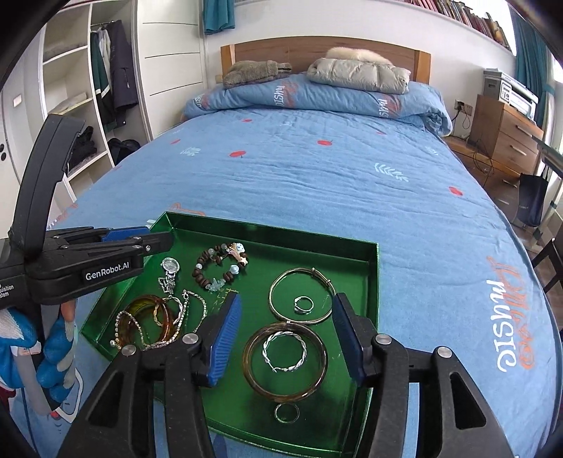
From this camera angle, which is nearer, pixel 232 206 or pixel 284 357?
pixel 284 357

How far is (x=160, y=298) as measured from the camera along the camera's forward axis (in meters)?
0.200

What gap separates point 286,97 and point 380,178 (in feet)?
2.714

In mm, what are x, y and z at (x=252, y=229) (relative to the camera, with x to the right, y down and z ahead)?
(-42, -14, 264)

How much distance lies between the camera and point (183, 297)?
0.218 m

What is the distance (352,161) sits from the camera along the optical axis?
0.486 metres

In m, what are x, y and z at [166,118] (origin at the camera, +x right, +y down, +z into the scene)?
(-0.863, -0.870, 1.201)

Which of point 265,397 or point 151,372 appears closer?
point 151,372

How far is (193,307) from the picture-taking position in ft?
0.697

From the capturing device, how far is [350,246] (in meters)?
0.239

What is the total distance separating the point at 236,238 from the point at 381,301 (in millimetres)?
195

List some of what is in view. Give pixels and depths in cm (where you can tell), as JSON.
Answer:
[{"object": "small plain ring", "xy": [287, 413]}, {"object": "thin metal bangle", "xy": [274, 303]}, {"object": "twisted silver ring", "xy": [285, 352]}, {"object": "green tray", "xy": [373, 268], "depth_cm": 22.4}]

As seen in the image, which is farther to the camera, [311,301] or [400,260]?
[400,260]

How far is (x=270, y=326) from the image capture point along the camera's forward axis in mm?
188

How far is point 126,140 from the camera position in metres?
1.149

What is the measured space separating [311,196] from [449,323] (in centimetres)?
29.0

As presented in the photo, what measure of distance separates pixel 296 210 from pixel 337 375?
24.3 centimetres

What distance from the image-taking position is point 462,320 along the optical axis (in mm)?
181
